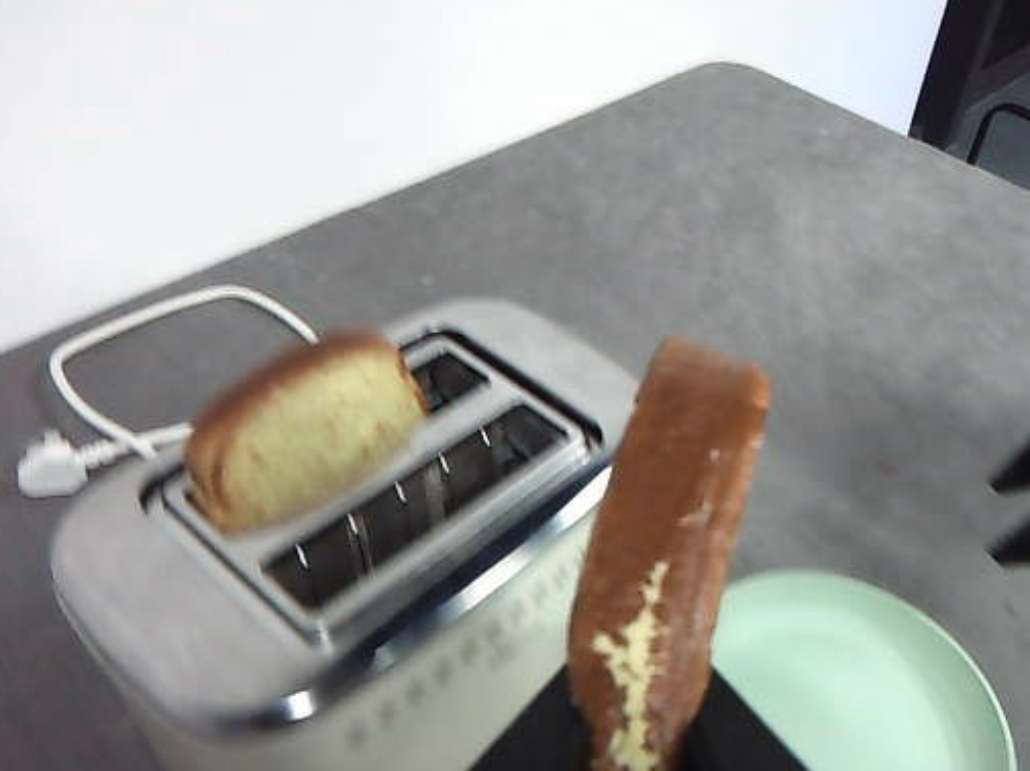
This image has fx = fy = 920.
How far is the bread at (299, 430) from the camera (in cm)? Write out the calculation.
Physical size ≈ 10.1 cm
Edges: (195, 498), (402, 364)
Size in pixels = √((402 − 195)² + (498 − 364)²) = 247 px
Depth = focal length × physical size / size in pixels = 920 × 10.1 / 247 = 37.6 cm
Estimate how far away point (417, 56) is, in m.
0.85
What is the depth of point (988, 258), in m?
0.91
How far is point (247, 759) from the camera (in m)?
0.33
